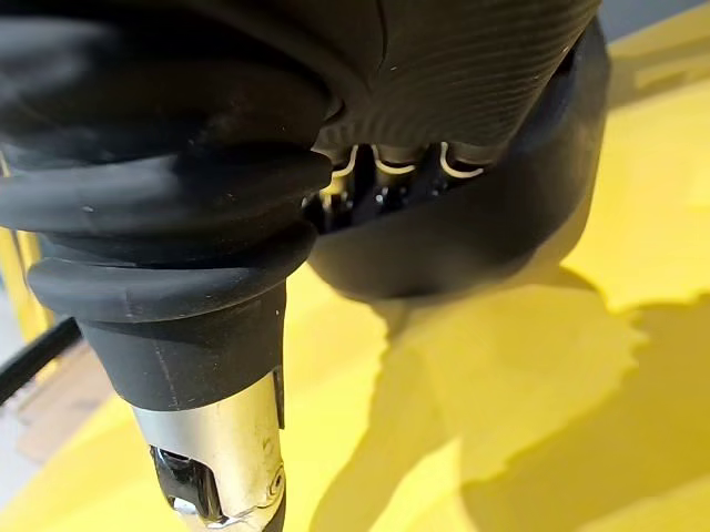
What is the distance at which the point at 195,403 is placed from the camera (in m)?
0.068

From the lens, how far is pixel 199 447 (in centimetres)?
7.4

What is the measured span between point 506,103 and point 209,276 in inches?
3.13

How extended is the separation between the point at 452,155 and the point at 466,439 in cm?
10.6

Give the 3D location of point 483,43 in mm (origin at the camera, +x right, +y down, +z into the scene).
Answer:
(27, -46, 66)

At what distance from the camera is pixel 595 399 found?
114 millimetres

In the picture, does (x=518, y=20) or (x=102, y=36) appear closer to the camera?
(x=102, y=36)

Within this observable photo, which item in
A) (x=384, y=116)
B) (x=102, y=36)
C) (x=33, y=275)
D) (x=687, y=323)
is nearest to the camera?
(x=102, y=36)

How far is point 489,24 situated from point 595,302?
0.380ft

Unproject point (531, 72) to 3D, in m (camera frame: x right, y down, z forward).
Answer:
(0.041, -0.045, 0.073)

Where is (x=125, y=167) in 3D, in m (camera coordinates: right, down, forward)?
(-0.031, -0.016, 0.047)

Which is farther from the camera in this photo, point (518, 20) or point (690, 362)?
point (690, 362)

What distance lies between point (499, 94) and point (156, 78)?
7.3 cm

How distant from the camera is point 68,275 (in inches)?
2.22

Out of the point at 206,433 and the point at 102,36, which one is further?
the point at 206,433

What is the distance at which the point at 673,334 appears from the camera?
0.114 metres

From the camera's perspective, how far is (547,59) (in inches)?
2.79

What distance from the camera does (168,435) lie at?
71 mm

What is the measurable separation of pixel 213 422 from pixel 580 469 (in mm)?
110

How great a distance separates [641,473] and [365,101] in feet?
0.419

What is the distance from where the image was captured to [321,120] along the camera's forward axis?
0.217ft

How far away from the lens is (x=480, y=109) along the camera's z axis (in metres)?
0.083

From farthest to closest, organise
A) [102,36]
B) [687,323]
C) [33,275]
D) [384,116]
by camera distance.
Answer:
[687,323], [384,116], [33,275], [102,36]
